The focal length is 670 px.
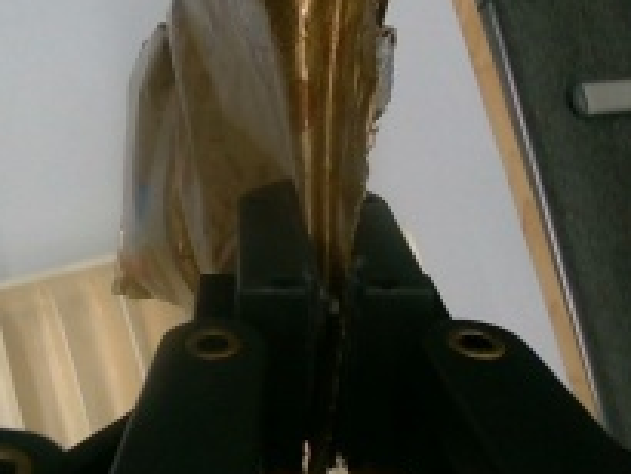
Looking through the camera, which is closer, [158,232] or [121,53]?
[158,232]

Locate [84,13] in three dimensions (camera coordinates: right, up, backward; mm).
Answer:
(-133, 129, -367)

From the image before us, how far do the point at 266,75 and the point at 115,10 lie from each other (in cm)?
32.6

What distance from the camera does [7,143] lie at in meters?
0.34

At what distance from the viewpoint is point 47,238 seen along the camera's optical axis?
1.113 ft

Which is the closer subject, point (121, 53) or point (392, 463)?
point (392, 463)

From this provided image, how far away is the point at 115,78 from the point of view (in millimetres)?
370

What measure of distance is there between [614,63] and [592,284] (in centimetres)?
52.0

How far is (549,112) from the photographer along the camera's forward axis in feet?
4.79

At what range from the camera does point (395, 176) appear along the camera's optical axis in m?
0.45

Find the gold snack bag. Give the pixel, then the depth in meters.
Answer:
(281, 56), 0.085 meters

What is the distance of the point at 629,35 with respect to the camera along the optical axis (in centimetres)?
161.5

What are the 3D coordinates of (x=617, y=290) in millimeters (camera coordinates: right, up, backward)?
(620, -110, -1474)

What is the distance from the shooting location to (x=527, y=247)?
0.50m

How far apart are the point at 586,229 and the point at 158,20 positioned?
1258 millimetres

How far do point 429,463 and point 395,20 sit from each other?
1.441 ft

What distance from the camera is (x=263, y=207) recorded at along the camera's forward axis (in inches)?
3.71

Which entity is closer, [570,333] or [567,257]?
[570,333]
